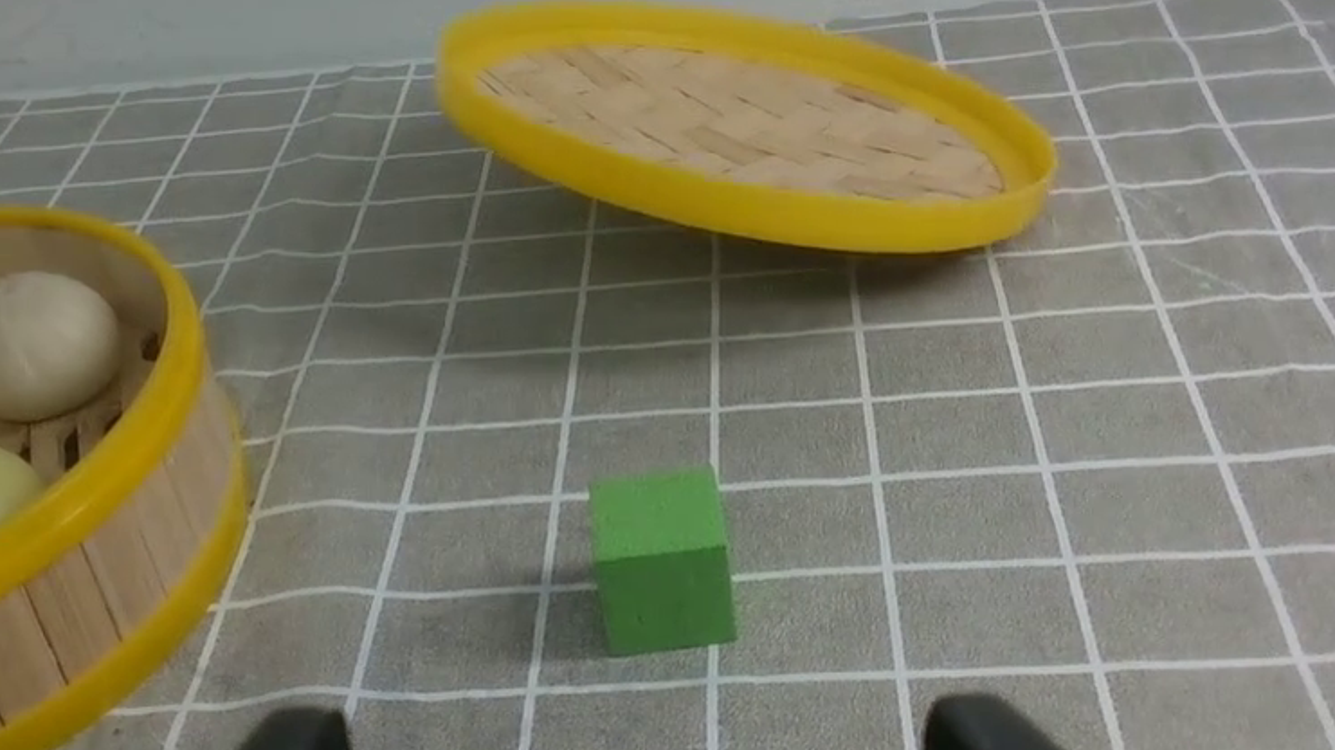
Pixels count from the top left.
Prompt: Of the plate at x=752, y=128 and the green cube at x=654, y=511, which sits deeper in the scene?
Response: plate

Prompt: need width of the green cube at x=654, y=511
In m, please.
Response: 0.033

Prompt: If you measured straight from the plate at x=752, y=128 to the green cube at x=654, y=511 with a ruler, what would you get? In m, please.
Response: 0.245

